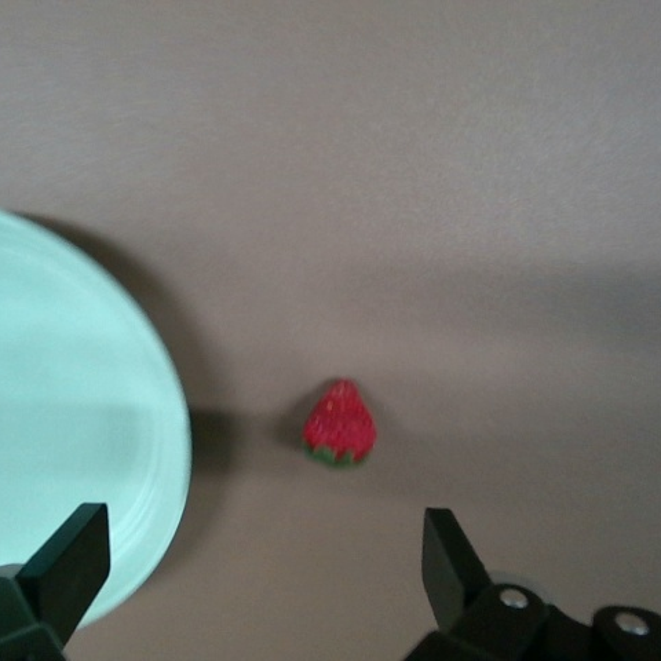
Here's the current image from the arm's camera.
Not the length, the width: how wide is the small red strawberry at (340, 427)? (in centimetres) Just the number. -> 2.9
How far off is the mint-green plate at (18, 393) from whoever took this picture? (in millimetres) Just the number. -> 239
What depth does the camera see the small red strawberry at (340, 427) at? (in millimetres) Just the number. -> 223
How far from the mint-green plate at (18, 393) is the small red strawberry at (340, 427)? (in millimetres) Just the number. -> 145
